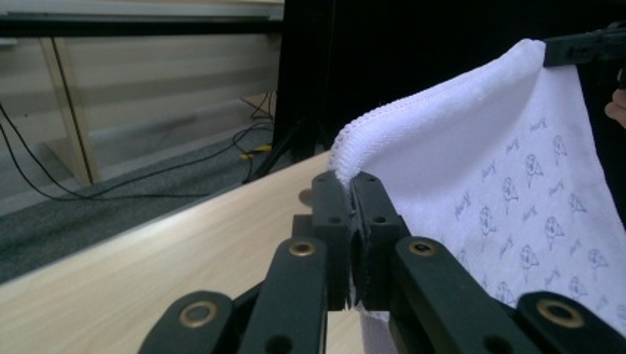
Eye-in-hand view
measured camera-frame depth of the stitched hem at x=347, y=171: 4.5 inches
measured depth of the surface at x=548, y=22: 36.2 inches
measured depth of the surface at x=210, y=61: 59.9 inches
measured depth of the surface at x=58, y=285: 12.5 inches
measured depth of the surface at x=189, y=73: 57.8 inches
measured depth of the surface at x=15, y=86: 40.7 inches
